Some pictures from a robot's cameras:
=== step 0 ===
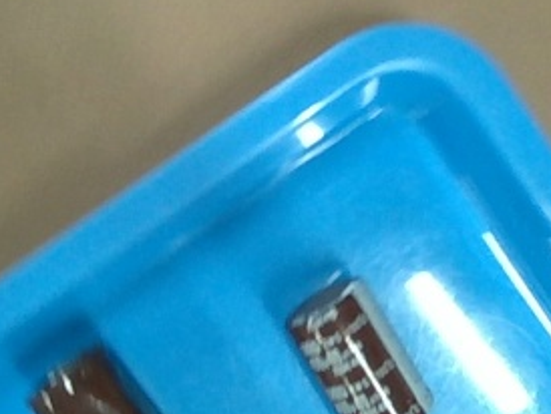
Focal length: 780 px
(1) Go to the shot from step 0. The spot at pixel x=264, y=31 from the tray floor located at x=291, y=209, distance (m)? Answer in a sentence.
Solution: A straight line from the spot at pixel x=264, y=31 to the tray floor located at x=291, y=209 would be 0.061 m long.
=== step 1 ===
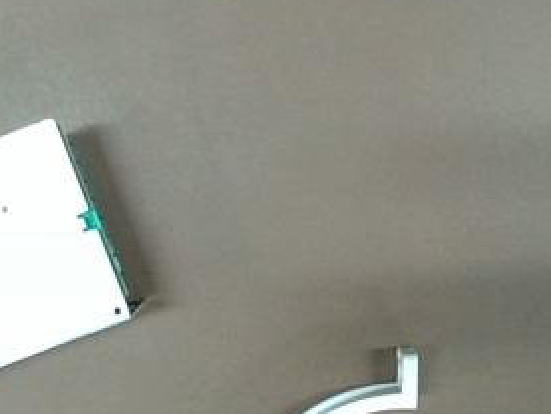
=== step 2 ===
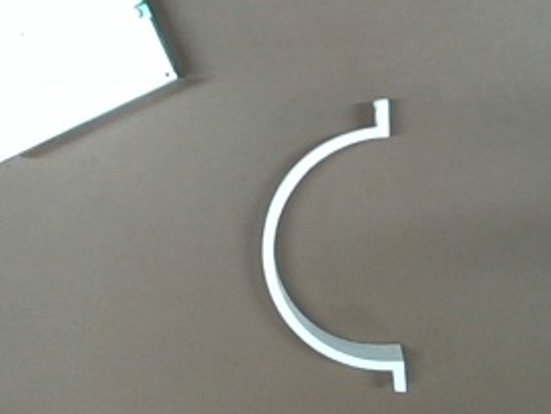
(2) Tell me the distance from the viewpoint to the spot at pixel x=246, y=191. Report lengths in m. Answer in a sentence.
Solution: The estimated depth of the spot at pixel x=246, y=191 from the camera is 0.541 m.
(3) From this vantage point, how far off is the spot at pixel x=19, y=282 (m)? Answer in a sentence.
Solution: The estimated depth of the spot at pixel x=19, y=282 from the camera is 0.555 m.
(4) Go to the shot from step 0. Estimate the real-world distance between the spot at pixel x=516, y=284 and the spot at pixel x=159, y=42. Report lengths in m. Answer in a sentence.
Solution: The actual distance between the spot at pixel x=516, y=284 and the spot at pixel x=159, y=42 is close to 0.146 m.
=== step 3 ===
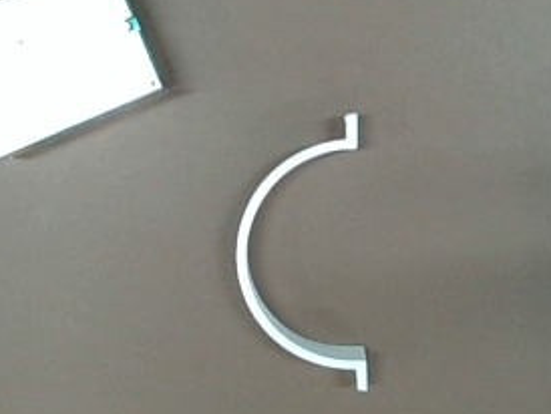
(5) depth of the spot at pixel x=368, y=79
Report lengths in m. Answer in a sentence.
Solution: The spot at pixel x=368, y=79 appears at a camera distance of 0.567 m.
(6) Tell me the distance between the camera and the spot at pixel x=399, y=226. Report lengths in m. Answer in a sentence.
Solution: Seen from the camera, the spot at pixel x=399, y=226 lies at a depth of 0.579 m.
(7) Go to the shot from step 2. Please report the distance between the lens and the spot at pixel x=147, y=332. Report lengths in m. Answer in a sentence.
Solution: The spot at pixel x=147, y=332 sits 0.559 m from the camera.
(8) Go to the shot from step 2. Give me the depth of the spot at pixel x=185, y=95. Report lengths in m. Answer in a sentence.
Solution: The camera sees the spot at pixel x=185, y=95 at a depth of 0.532 m.
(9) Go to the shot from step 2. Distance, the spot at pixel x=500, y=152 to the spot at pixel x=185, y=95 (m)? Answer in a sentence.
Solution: Between the spot at pixel x=500, y=152 and the spot at pixel x=185, y=95, the distance is 0.219 m.
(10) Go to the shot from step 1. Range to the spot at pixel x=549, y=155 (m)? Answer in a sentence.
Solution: The camera is separated from the spot at pixel x=549, y=155 by 0.389 m.
